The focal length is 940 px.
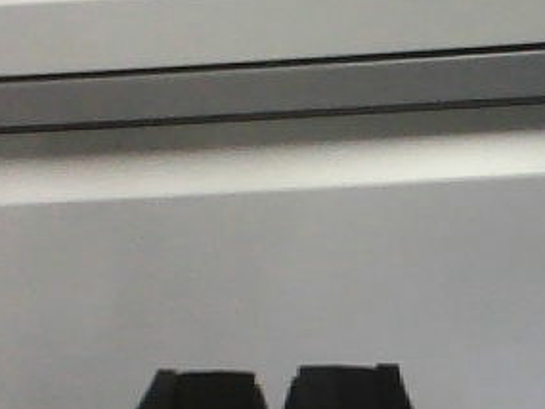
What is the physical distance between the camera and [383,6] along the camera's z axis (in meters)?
0.27

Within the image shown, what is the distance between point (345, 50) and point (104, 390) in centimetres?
16.0

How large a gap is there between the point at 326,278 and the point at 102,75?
101 millimetres

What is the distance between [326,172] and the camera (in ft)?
1.00

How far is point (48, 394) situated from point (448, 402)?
0.15 meters

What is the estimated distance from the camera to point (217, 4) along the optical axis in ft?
0.89

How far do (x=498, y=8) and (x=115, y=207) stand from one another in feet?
0.44

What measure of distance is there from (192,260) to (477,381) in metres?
0.11

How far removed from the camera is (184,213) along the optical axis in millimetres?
310

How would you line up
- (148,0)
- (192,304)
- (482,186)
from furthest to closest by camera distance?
(192,304), (482,186), (148,0)

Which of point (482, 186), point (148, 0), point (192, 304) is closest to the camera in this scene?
point (148, 0)

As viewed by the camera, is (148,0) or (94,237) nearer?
(148,0)

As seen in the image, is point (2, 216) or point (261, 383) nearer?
point (2, 216)

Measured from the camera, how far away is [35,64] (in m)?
0.28

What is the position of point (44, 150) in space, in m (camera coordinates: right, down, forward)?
(-0.076, -0.018, 0.313)

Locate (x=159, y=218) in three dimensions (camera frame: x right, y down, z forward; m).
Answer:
(-0.037, 0.005, 0.311)

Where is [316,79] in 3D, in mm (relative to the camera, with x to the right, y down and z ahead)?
(13, -38, 284)

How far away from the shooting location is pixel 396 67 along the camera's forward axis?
281mm

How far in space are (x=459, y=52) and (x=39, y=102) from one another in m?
0.13

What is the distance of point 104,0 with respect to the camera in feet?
0.89

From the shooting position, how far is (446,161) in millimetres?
301

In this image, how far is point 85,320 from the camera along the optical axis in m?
0.33

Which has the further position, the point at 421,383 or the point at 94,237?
the point at 421,383
